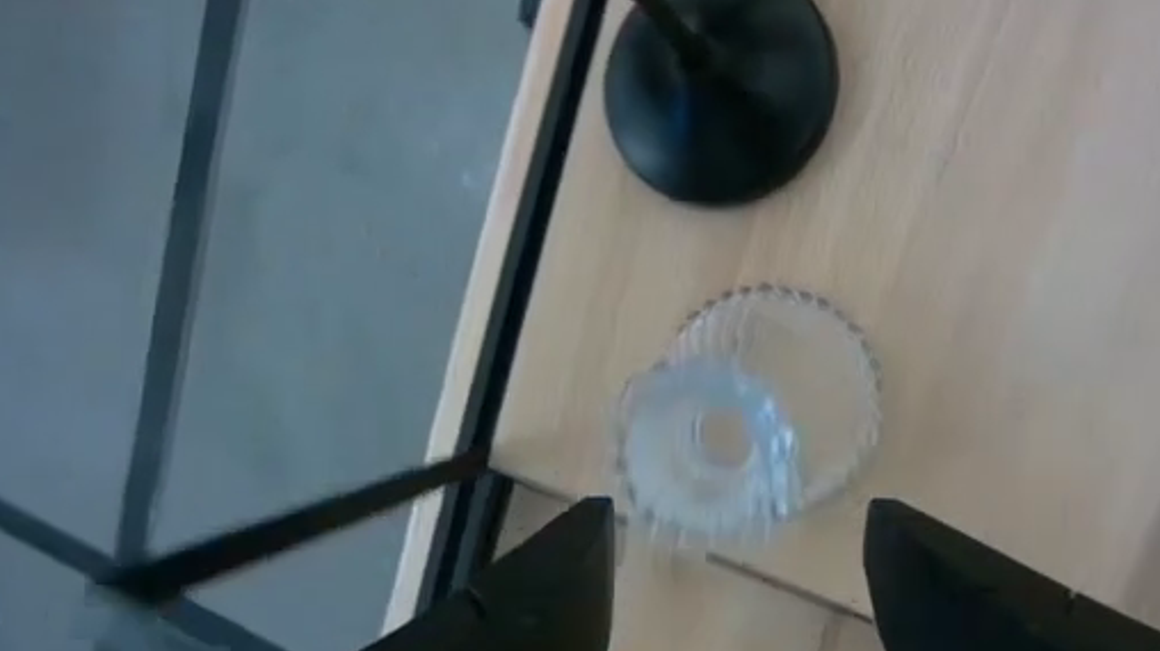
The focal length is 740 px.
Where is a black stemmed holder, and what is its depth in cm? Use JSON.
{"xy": [722, 60], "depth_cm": 20.0}
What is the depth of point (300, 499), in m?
1.382
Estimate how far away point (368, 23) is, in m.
1.229
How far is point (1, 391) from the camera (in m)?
1.567
